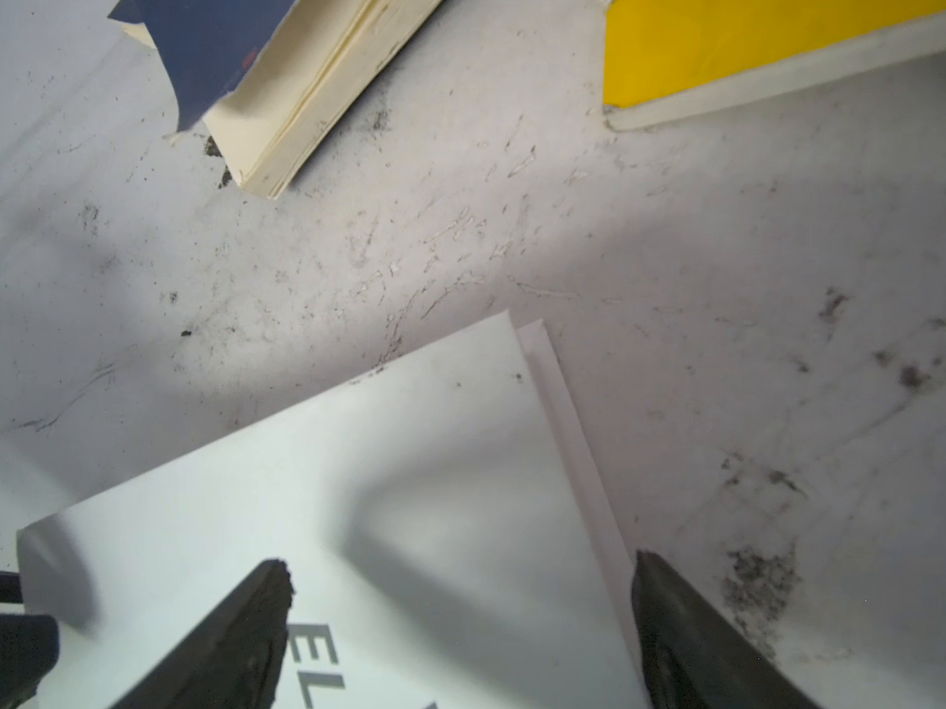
If an outpainting tool extended the scene outward past the white book at (407, 485), away from the yellow book at (717, 41), which border would grow, right or left?
left
Does nudging the white book at (407, 485) on its left side, as the camera sees it, move it closer or farther, relative to the yellow book at (717, 41)?
closer
